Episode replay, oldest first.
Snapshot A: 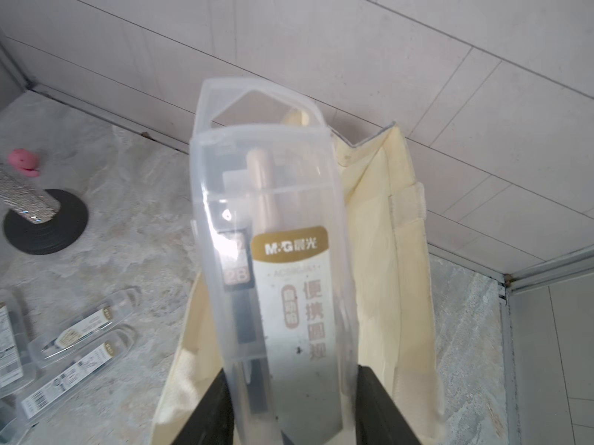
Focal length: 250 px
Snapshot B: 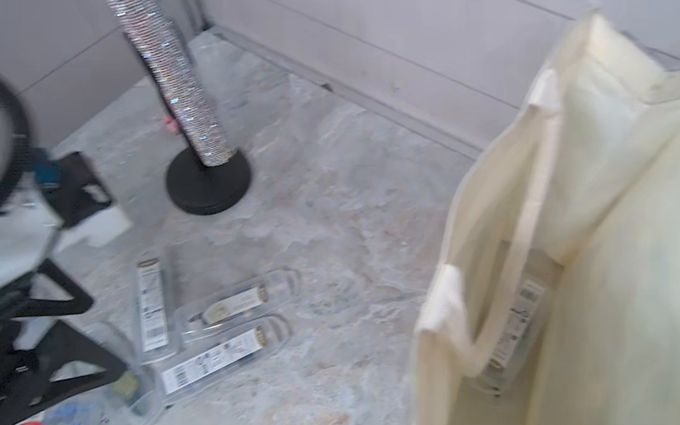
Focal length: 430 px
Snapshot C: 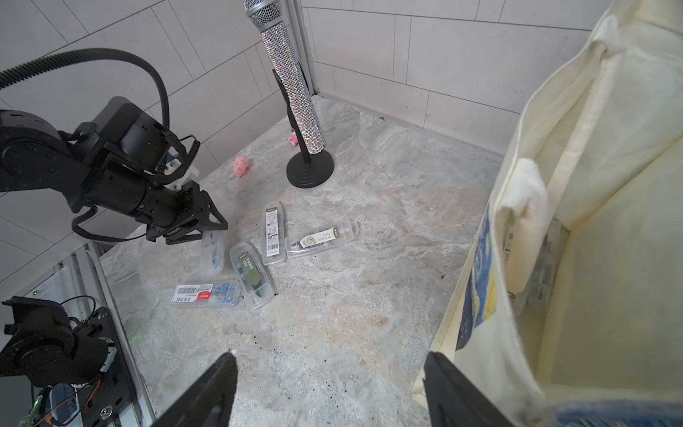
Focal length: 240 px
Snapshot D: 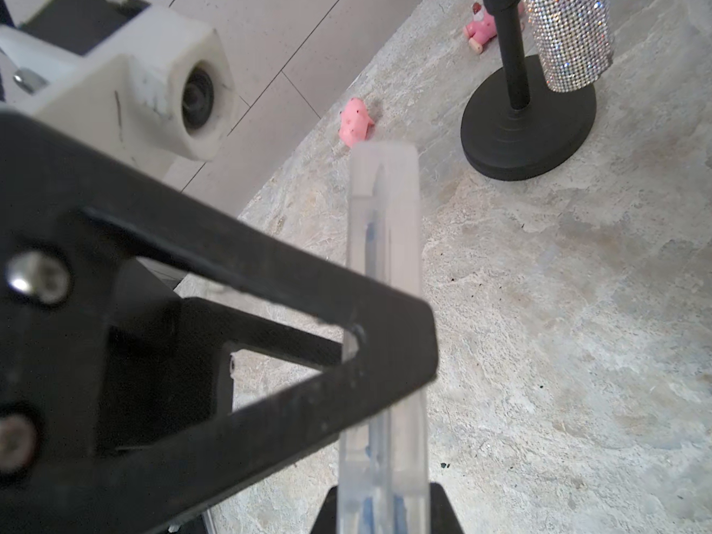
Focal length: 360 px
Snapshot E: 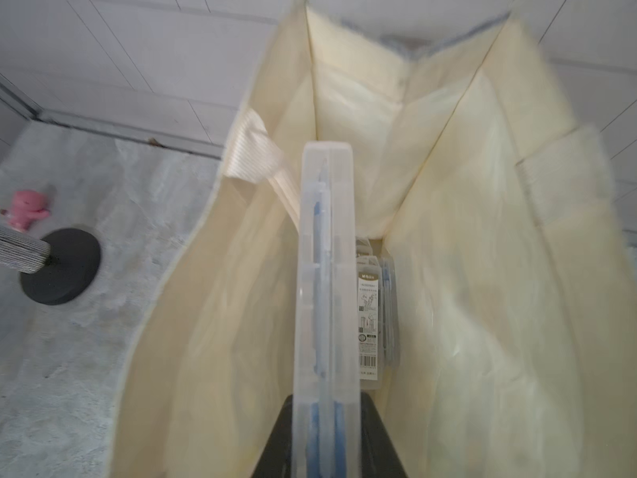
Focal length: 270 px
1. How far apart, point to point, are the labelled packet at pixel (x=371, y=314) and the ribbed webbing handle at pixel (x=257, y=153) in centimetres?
around 22.6 centimetres
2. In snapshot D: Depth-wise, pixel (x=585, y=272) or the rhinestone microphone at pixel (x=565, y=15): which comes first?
the rhinestone microphone at pixel (x=565, y=15)
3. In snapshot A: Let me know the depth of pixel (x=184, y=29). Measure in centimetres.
around 38.9 centimetres
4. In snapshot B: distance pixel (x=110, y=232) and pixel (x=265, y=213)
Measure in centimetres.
around 28.2 centimetres
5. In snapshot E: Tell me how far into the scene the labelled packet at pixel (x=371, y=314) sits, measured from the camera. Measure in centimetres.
around 30.1 centimetres
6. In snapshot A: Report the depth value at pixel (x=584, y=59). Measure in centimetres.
around 27.8 centimetres
